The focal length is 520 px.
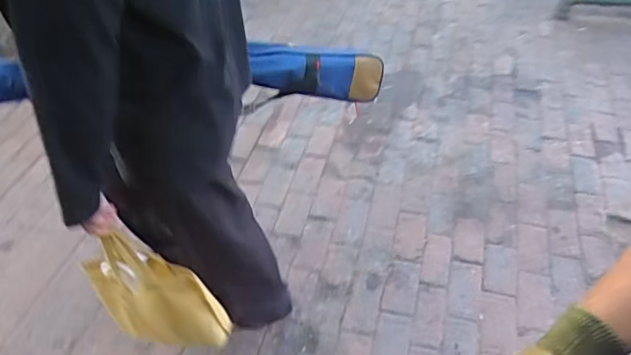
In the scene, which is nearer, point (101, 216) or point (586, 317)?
point (586, 317)

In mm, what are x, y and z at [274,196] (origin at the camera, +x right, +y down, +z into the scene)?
(-147, 67, 1866)

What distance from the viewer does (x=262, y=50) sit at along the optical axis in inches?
48.07

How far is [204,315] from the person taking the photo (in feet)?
3.786

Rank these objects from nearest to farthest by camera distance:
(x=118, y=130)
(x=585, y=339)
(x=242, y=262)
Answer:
(x=585, y=339), (x=118, y=130), (x=242, y=262)

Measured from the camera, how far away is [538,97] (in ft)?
7.135

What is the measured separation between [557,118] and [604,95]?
0.903 ft

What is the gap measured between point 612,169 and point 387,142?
823 millimetres

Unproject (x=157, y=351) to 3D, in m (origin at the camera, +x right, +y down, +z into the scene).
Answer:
(-0.444, 0.487, 1.461)

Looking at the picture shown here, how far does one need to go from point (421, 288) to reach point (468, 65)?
46.95 inches

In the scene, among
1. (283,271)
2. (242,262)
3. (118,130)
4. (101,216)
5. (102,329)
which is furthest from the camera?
(283,271)

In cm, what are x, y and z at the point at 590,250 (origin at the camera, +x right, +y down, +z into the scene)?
(86.5, 22.9, 162.7)

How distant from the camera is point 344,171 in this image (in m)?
1.973

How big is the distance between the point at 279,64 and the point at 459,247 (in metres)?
0.872

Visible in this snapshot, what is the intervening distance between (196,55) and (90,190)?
29.6cm

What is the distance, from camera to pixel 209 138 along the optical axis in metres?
0.911

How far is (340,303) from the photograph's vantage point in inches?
61.40

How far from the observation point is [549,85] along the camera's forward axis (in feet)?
7.276

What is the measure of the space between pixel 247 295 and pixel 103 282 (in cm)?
37.9

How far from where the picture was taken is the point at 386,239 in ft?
5.658

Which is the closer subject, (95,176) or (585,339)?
(585,339)

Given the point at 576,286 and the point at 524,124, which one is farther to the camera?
the point at 524,124

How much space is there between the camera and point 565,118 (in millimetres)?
2081
